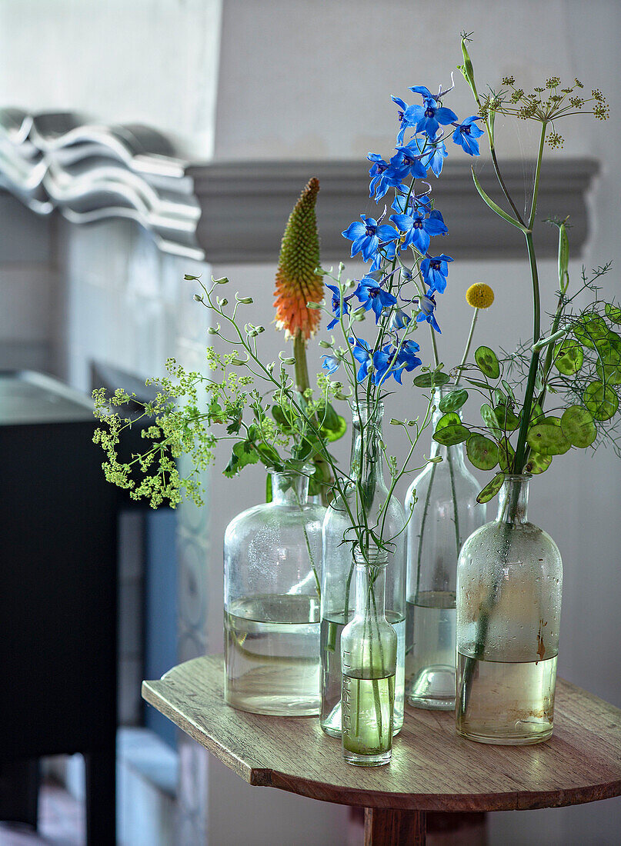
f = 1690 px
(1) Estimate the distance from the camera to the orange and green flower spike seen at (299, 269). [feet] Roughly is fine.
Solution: Approx. 5 ft
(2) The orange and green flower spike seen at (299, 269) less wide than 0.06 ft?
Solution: No
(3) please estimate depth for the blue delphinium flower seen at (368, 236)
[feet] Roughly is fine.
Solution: Approx. 4 ft
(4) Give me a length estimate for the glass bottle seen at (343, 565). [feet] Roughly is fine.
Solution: Approx. 1 ft
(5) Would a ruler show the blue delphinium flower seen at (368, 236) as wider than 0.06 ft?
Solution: Yes
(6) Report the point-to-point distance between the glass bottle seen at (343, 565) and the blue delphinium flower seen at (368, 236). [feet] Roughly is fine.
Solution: Approx. 1 ft
